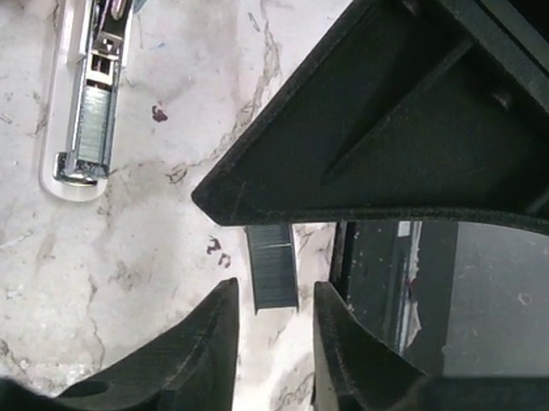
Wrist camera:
how much farther the spot at pixel <270, 377> is than the spot at pixel <480, 94> (millimetres): 204
straight-line distance the spot at pixel <43, 118> to the spot at pixel <270, 377> (millimetres): 198
the spot at pixel <43, 118> camera range (millimetres): 246
sensor-to-spot at pixel <392, 372> distance (millimetres): 80
the spot at pixel <340, 270> ↔ the spot at pixel <434, 80> distance (millimetres): 258
farther from lens, the spot at pixel <132, 104> or the spot at pixel <340, 270>: spot at pixel <340, 270>
the spot at pixel <132, 104> distance from the spot at pixel <392, 372> (millimetres): 228
lens-to-spot at pixel <434, 80> distance (millimetres): 116
